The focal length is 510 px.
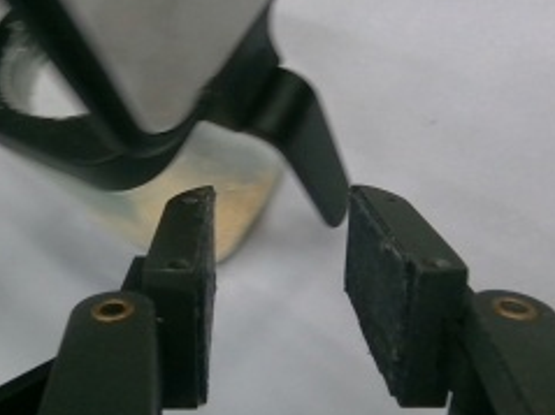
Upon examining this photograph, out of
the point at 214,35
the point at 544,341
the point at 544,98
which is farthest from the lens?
the point at 544,98

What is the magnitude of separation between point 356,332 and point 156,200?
9.3cm

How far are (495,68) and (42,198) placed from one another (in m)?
0.195

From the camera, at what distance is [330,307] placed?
16.9 centimetres

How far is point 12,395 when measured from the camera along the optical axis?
0.060 meters

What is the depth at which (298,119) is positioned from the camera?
0.402 feet

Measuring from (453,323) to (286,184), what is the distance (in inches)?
4.88

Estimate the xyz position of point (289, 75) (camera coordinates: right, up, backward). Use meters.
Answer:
(0.003, 0.032, -0.123)

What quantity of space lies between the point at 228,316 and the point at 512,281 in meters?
0.092

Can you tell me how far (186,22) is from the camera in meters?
0.088

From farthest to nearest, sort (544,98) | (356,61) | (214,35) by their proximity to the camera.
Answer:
1. (356,61)
2. (544,98)
3. (214,35)

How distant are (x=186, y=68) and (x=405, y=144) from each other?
0.381 ft

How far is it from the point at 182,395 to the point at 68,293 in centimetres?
14.0

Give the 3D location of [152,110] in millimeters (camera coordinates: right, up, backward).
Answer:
(-23, 18, -90)

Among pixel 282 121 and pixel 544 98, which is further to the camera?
pixel 544 98

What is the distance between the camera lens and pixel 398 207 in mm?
94

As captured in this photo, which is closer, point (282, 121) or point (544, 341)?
point (544, 341)

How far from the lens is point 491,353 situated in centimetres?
6.4

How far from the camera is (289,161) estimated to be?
0.128 m

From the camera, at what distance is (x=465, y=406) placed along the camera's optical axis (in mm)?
72

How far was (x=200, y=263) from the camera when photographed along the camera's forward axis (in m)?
0.077

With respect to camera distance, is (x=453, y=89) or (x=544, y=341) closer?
(x=544, y=341)

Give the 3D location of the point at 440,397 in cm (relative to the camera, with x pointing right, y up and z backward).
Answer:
(2.5, -2.9, -7.9)
